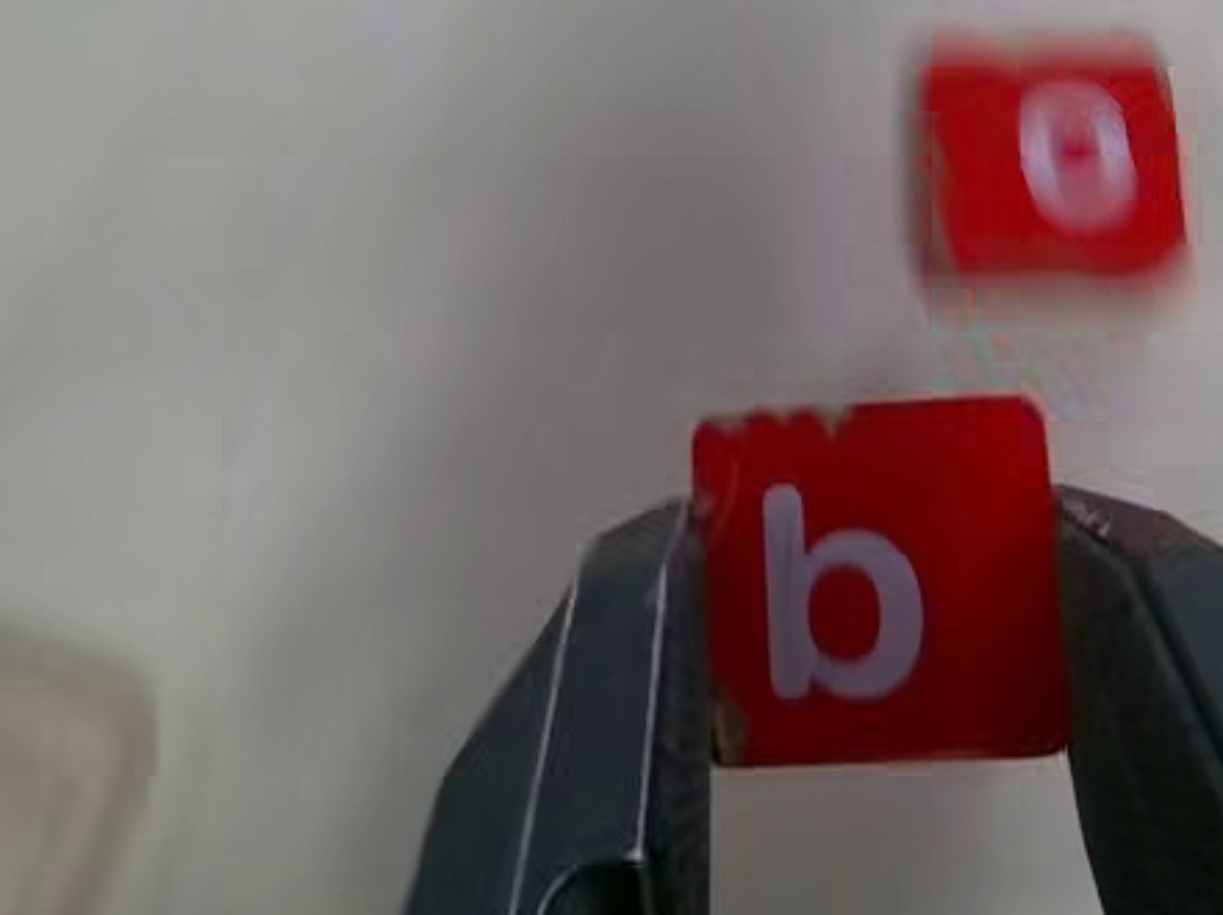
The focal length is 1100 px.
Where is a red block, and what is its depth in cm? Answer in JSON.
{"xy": [1046, 140], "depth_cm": 12.6}
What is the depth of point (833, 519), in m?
0.094
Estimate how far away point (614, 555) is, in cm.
8.6
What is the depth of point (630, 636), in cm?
7.5
